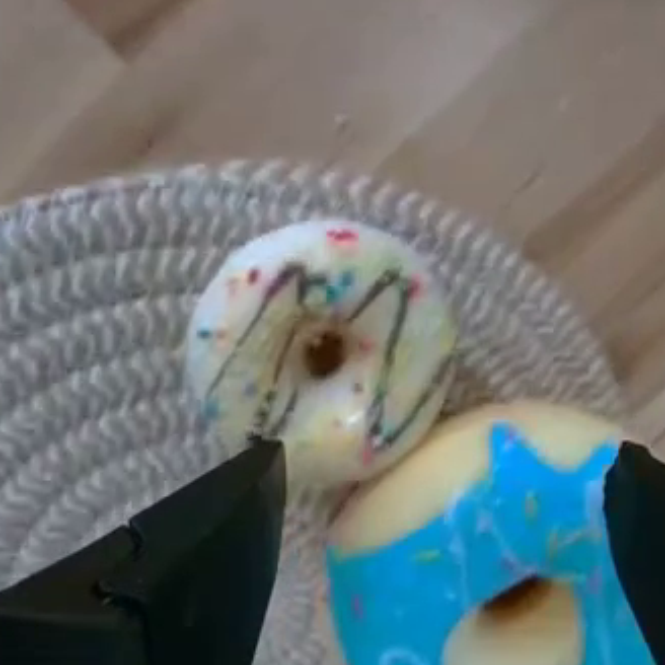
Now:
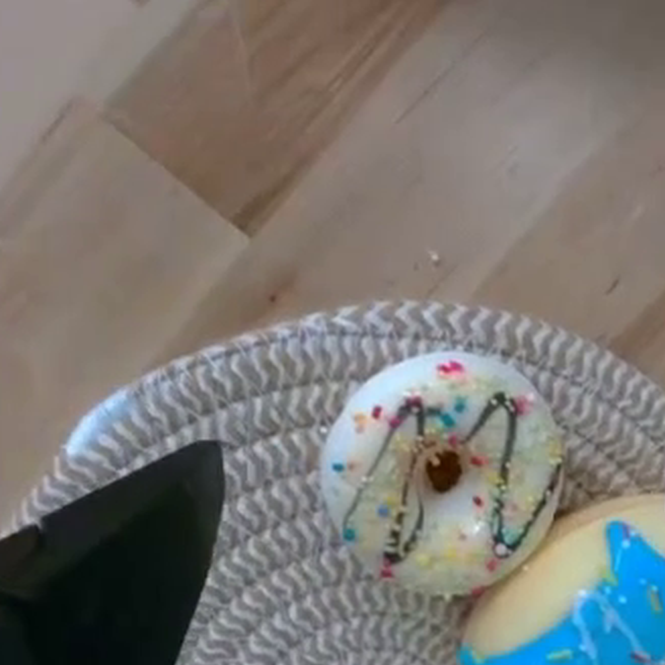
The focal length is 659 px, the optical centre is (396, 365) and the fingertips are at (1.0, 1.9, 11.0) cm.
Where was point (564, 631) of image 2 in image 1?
[434, 531]
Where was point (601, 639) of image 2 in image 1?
[471, 542]
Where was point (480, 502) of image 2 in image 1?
[360, 390]
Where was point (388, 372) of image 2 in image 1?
[273, 234]
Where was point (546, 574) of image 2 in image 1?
[423, 472]
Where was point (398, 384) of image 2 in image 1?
[282, 247]
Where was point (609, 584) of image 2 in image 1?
[486, 485]
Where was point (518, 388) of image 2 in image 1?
[414, 268]
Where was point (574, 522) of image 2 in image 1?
[459, 422]
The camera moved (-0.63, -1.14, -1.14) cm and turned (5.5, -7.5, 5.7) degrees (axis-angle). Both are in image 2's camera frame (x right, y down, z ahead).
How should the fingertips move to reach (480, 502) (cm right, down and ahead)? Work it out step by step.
In image 1: (360, 390)
Lens distortion: small
Corrected for the turn = (360, 390) rotated by (-5.5, 7.5, -5.7) degrees = (452, 453)
Shift in y = 453 − 502 = -49 px
Pixels from centre = 453 − 365 = 88 px
Depth = (focal length × move down − pixels from centre × move ahead) / shift = (659 × (-1.14) − 88 × (-1.14)) / (-49) = (-751.26 − (-100.32)) / (-49) = -650.94 / (-49) = 13.3 cm
Right of the camera = (x − centre x) × depth / focal length = (480 − 396) × 13.3 / 659 = 1.7 cm
Down from the camera = (y − centre y) × depth / focal length = (502 − 365) × 13.3 / 659 = 2.8 cm
Offset = (right, down, depth) − fingertips = (1.7, 2.8, 13.3) − (1.0, 1.9, 11.0) = (0.7, 0.9, 2.3) cm
Between the fingers? no
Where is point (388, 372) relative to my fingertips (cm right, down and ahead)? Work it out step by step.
In image 1: (273, 234)
Lens distortion: small
Corrected for the turn = (273, 234) rotated by (-5.5, 7.5, -5.7) degrees = (353, 309)
Shift in y = 309 − 372 = -63 px
Pixels from centre = 309 − 365 = -56 px
Depth = (focal length × move down − pixels from centre × move ahead) / shift = (659 × (-1.14) − (-56) × (-1.14)) / (-63) = (-751.26 − 63.84) / (-63) = -815.1 / (-63) = 12.9 cm
Right of the camera = (x − centre x) × depth / focal length = (388 − 396) × 12.9 / 659 = -0.2 cm
Down from the camera = (y − centre y) × depth / focal length = (372 − 365) × 12.9 / 659 = 0.1 cm
Offset = (right, down, depth) − fingertips = (-0.2, 0.1, 12.9) − (1.0, 1.9, 11.0) = (-1.2, -1.8, 1.9) cm
Between the fingers? no
